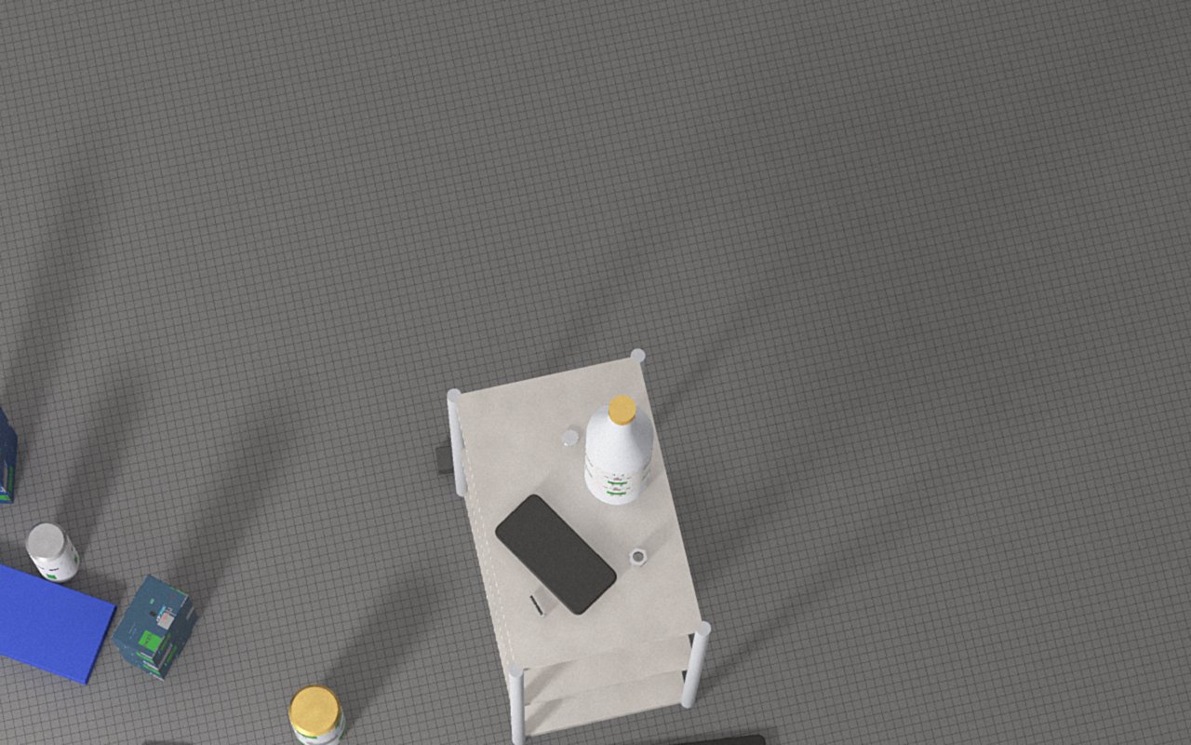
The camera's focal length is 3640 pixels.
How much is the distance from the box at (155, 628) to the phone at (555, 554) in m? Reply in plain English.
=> Measured point to point, the box at (155, 628) and the phone at (555, 554) are 0.60 metres apart.
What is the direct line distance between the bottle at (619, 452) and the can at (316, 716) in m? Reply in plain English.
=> The can at (316, 716) lies at a distance from the bottle at (619, 452) of about 0.71 metres.
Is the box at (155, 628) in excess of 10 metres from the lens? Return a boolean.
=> false
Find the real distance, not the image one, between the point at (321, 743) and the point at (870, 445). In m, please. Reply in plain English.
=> The 3D distance between the point at (321, 743) and the point at (870, 445) comes to 0.82 metres.
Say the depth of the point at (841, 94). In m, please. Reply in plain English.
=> The point at (841, 94) has a depth from the camera of 4.92 metres.
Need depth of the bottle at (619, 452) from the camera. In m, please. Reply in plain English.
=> The depth of the bottle at (619, 452) is 4.07 metres.
